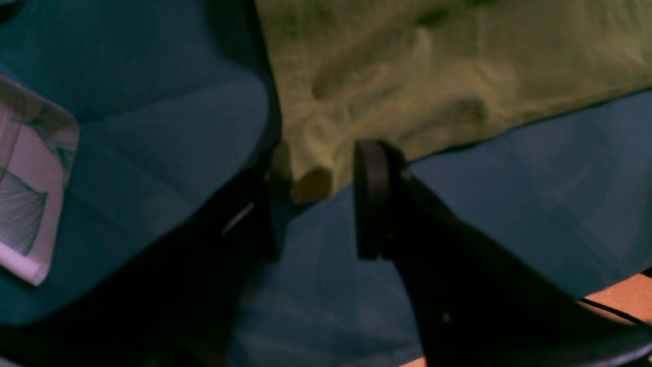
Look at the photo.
Q1. camera to the spot at [161, 73] distance pls
Use inches.
A1. 5.7

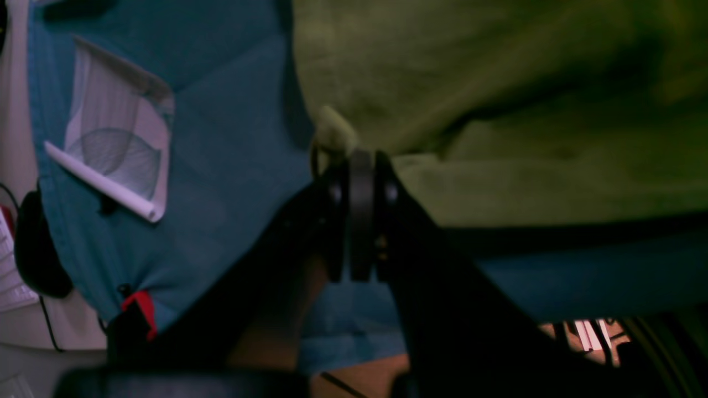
Q2. camera to the spot at [531, 72] distance pls
Use inches.
A2. 4.6

